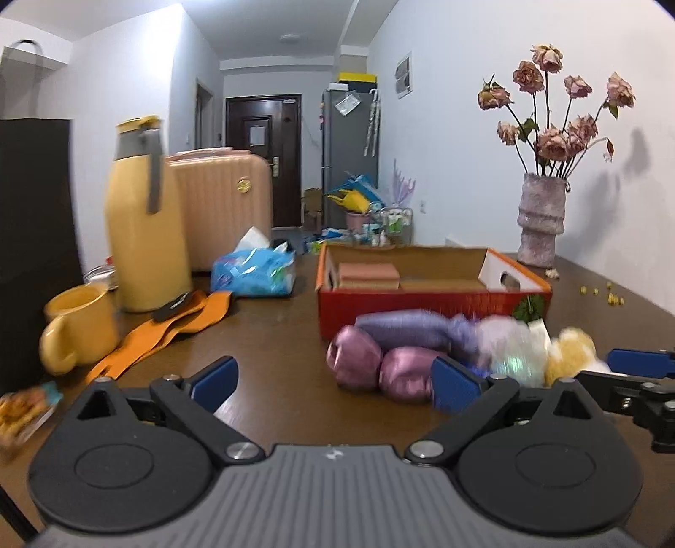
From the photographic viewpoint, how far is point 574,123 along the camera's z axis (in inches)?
19.32

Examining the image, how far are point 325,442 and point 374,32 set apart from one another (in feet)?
12.18

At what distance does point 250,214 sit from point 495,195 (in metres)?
1.09

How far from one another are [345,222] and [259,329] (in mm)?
2845

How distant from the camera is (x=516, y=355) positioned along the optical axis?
264 millimetres

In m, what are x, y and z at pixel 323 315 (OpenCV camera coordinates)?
(-0.015, 0.041, 0.373)

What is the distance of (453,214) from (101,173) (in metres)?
2.98

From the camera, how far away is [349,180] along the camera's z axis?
9.449 ft

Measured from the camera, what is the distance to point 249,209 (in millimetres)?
572

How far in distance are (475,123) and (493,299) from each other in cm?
128.0

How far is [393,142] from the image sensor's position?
2.52 m

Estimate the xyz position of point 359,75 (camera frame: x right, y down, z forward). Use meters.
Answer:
(0.242, -2.156, 2.798)

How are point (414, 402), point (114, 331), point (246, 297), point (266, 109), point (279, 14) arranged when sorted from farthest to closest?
point (266, 109), point (279, 14), point (246, 297), point (114, 331), point (414, 402)

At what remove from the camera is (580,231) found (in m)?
0.74

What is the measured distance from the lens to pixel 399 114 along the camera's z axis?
2.31m

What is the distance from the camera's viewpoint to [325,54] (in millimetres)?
3642

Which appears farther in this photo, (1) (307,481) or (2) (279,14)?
(2) (279,14)

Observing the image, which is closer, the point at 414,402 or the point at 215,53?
the point at 414,402

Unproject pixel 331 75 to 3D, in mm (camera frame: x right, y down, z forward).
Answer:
(-73, -3123, 4051)

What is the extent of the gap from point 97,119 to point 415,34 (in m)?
2.86

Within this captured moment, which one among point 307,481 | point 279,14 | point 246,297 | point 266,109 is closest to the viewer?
point 307,481

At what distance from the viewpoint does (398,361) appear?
0.908 feet

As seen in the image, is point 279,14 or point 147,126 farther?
point 279,14
